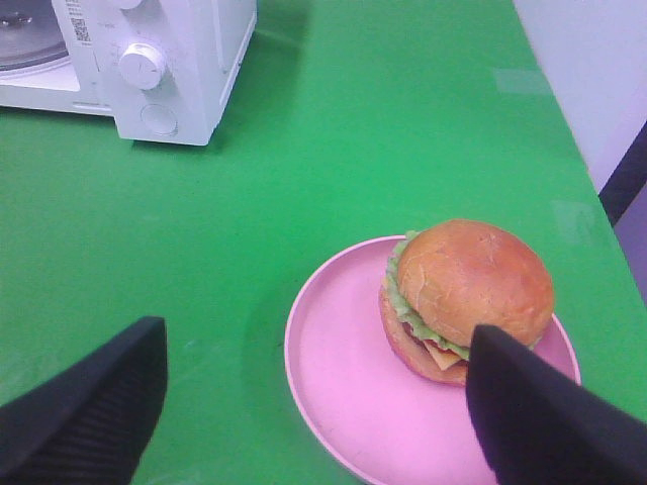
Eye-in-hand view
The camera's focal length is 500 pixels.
the burger lateral position vs fingertips (millimetres):
right by 92
required fingertip move to reach the round pink plate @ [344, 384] (millimetres):
right by 18, down by 168 and forward by 201
the burger approach-axis distance ahead of gripper (millimetres):
172
